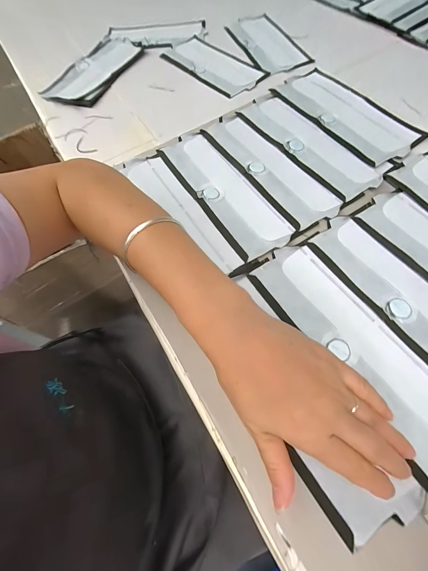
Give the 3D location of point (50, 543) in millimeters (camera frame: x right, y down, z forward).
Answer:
(-114, 179, 179)

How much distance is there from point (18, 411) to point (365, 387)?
258 millimetres

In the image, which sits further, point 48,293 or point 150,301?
point 48,293

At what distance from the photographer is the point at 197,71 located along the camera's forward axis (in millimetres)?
524

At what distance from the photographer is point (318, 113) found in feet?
1.294

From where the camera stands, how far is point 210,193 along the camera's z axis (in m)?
0.346

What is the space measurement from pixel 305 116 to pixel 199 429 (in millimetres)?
529

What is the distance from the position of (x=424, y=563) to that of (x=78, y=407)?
0.994 feet

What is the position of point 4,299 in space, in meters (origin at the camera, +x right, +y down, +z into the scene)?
(-0.337, 0.022, 0.416)

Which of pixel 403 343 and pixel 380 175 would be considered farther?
pixel 380 175

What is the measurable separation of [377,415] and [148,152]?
413 mm

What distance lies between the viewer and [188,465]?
1.339 ft

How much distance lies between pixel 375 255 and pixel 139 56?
2.027 ft

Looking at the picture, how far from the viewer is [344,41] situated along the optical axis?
473 mm

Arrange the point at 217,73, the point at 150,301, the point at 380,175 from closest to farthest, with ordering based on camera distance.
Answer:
the point at 150,301 → the point at 380,175 → the point at 217,73

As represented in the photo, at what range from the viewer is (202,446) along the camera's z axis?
0.422m

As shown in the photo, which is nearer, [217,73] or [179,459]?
[179,459]

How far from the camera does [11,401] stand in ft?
0.631

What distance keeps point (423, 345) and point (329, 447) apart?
0.154 meters

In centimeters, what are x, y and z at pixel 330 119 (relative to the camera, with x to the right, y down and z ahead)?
(17.6, -25.0, 38.9)

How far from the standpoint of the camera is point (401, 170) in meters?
0.345

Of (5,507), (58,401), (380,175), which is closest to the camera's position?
(5,507)

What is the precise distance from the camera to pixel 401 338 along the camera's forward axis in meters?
0.251
